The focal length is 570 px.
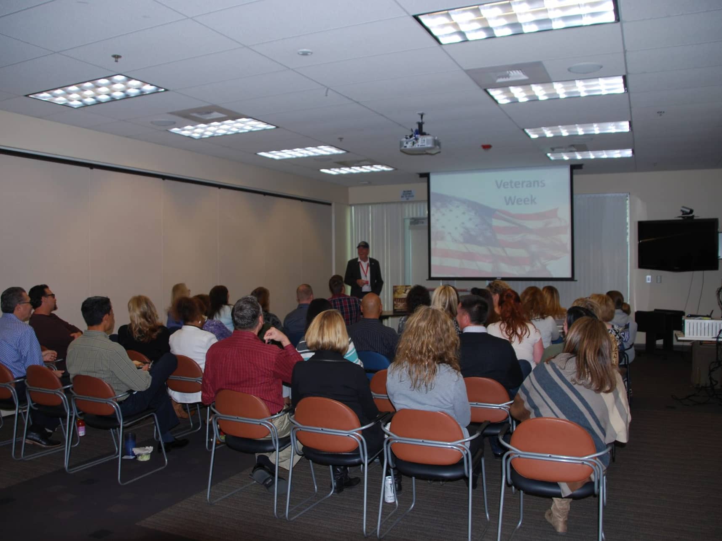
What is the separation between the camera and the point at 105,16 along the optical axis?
3.65 meters

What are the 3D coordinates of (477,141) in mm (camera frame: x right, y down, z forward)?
(1577, -1747, 7692)

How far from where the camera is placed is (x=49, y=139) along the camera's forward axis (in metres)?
6.37

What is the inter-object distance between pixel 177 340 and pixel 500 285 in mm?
3186

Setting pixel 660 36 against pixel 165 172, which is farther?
pixel 165 172

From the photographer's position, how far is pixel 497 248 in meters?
9.98

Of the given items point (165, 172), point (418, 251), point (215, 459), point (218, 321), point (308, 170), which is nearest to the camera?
point (215, 459)

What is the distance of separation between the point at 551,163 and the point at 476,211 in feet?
4.80

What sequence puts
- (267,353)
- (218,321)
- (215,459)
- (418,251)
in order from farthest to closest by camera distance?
(418,251)
(218,321)
(215,459)
(267,353)

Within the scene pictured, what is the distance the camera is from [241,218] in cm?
925

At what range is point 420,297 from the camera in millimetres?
5126

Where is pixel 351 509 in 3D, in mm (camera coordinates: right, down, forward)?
(-60, 1549, 3676)

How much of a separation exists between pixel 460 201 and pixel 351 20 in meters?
6.64

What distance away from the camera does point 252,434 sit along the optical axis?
3.56 metres

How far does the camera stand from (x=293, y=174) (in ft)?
34.2

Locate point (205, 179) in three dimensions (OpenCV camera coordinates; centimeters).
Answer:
(-232, -135, 846)

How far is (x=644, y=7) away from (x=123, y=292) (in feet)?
20.6

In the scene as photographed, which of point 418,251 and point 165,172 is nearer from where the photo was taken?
point 165,172

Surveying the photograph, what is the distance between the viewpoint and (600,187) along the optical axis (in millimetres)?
10596

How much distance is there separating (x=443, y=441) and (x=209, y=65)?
3455 millimetres

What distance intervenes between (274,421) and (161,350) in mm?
1921

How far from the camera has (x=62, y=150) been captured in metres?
6.50

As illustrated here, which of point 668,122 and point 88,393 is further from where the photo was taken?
point 668,122
